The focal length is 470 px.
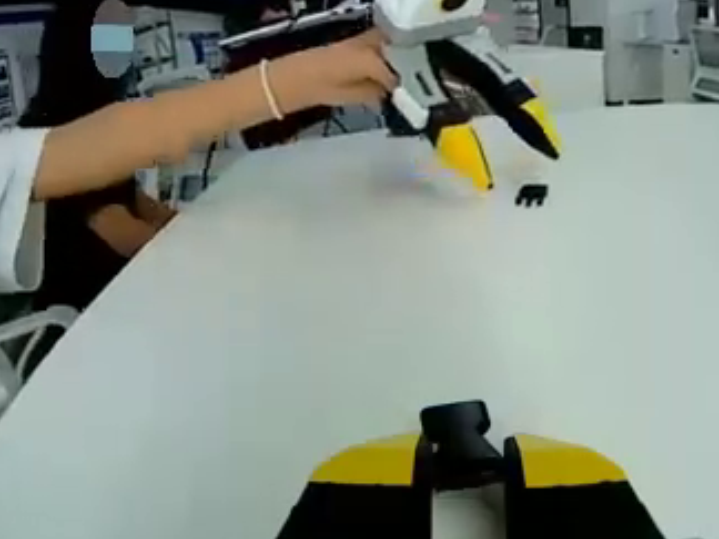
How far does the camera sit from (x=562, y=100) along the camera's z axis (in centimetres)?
190.7

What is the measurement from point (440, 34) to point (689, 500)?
321 millimetres

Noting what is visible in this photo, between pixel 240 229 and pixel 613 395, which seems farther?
pixel 240 229

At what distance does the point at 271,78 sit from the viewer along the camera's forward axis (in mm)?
358

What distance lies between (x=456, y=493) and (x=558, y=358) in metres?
0.07

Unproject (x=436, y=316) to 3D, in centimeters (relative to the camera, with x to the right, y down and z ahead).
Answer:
(3.2, 2.0, 19.7)

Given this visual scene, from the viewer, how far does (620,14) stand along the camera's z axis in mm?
3510

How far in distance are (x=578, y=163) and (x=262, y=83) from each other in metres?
0.28

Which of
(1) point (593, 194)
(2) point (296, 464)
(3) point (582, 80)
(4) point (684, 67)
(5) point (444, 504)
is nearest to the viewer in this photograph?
(5) point (444, 504)

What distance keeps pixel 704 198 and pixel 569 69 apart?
1.96 metres

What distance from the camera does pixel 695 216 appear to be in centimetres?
23.0

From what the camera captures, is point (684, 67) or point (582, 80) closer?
point (582, 80)

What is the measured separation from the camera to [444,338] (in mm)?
182

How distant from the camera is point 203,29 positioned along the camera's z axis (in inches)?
198.54

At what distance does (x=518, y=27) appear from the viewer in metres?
5.01

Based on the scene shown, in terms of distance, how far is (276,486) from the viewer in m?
0.13

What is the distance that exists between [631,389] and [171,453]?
0.524 feet

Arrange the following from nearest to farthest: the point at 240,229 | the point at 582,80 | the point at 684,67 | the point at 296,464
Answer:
1. the point at 296,464
2. the point at 240,229
3. the point at 582,80
4. the point at 684,67

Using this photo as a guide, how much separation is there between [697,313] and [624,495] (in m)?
0.12

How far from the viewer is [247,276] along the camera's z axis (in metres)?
0.27

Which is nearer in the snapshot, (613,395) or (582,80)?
(613,395)

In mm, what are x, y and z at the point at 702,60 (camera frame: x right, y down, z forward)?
(2286, -1452, 2323)

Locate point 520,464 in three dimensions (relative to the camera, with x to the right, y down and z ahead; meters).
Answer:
(0.034, 0.045, 0.094)
